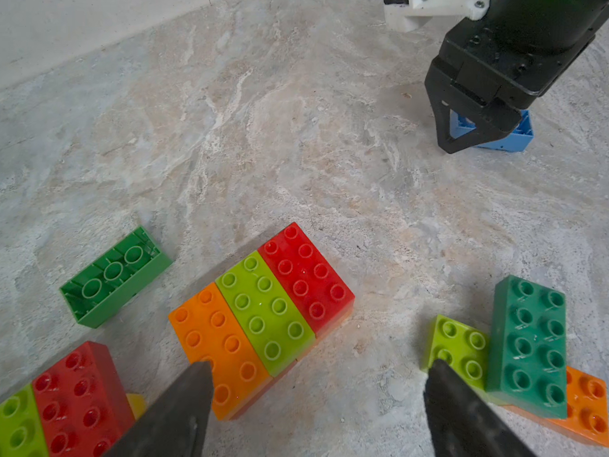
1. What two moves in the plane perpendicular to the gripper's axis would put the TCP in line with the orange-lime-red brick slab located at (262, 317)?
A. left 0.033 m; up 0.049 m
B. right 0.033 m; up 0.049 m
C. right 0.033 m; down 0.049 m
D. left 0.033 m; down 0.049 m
D.
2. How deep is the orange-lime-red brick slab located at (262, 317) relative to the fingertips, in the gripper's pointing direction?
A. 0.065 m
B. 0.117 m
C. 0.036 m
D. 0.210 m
A.
